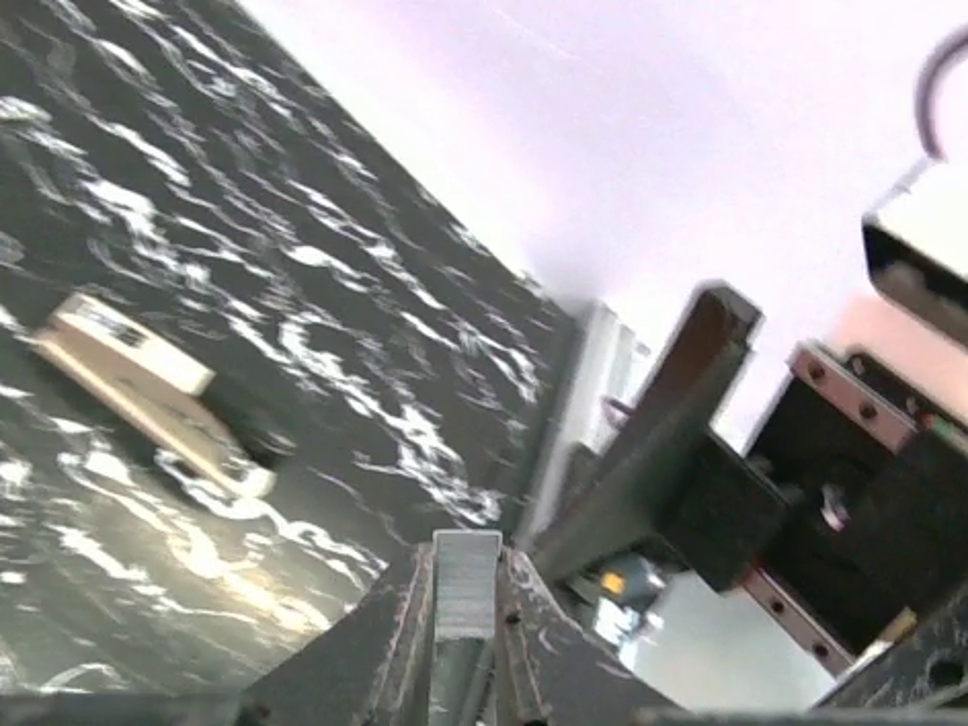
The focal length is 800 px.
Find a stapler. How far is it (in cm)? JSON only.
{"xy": [191, 411], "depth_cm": 46.3}
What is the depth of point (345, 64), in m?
0.722
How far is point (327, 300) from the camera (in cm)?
61.0
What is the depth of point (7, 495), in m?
0.407
